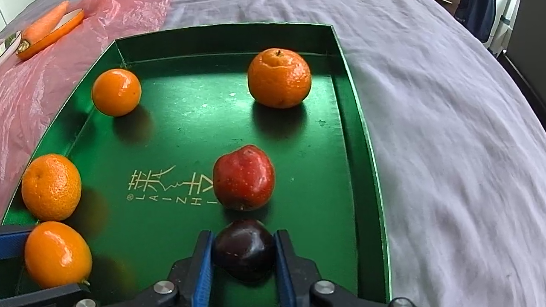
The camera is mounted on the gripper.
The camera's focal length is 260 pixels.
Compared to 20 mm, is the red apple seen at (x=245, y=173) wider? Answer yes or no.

yes

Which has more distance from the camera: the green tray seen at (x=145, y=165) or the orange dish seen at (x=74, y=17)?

the orange dish

